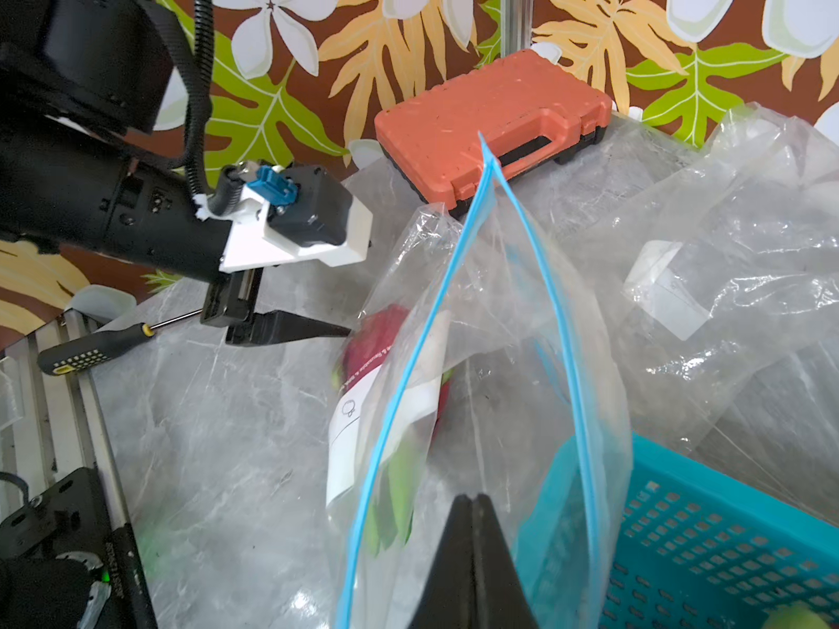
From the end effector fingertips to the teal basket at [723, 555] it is 8.0 inches.
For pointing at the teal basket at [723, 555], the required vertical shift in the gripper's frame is down.
